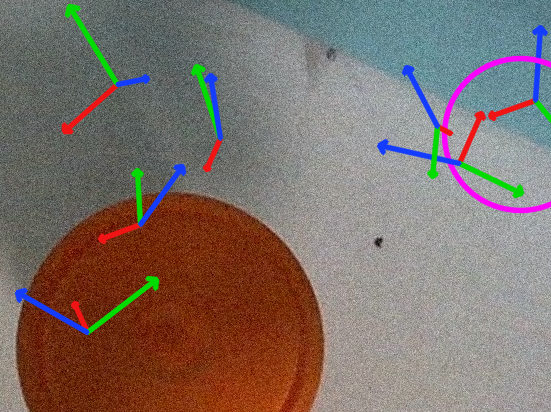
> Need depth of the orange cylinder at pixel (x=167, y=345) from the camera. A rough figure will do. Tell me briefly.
12 centimetres, roughly.
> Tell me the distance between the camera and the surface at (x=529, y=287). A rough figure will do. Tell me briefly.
Roughly 21 centimetres.
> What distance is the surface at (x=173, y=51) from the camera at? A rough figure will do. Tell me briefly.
22 centimetres or so.
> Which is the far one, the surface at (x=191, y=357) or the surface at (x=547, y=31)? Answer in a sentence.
That's the surface at (x=547, y=31).
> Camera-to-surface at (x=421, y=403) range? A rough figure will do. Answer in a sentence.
That's 20 centimetres.
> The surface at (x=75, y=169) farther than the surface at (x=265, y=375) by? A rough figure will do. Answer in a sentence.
The surface at (x=75, y=169) is farther by 9 centimetres.
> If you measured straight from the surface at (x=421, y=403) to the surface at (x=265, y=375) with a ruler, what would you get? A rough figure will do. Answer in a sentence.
The distance is about 9 centimetres.
